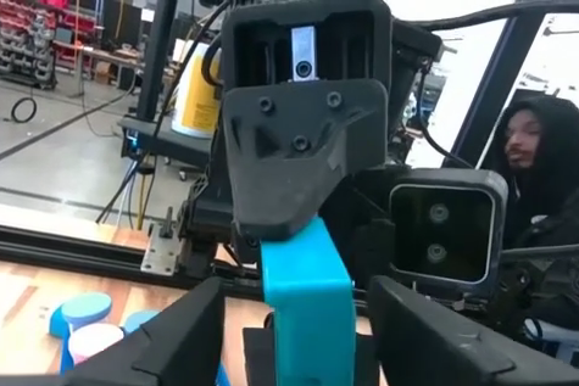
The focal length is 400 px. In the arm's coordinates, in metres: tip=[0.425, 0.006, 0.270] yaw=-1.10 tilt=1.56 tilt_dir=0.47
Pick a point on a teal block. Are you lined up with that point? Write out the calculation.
Teal block: pixel (305, 319)
Going straight down, the gripper lands at: (299, 291)
Offset right in the picture ≈ -0.003 m
Offset up in the picture ≈ -0.026 m
Picture right, in the arm's axes = (cos(yaw), sin(yaw)) = (cos(-1.10), sin(-1.10)) = (0.454, -0.891)
Picture up, in the arm's axes = (-sin(yaw), cos(yaw)) = (0.891, 0.454)
Move = offset right × picture right + offset up × picture up = -0.003 × (0.454, -0.891) + (-0.026) × (0.891, 0.454) = (-0.025, -0.009) m
New position = tip + move = (0.425, 0.006) + (-0.025, -0.009) = (0.400, -0.003) m
Length of the move = √((-0.025)² + (-0.009)²) = 0.027 m
Lined up (within 0.02 m)? 0.027 ≥ 0.02, so no
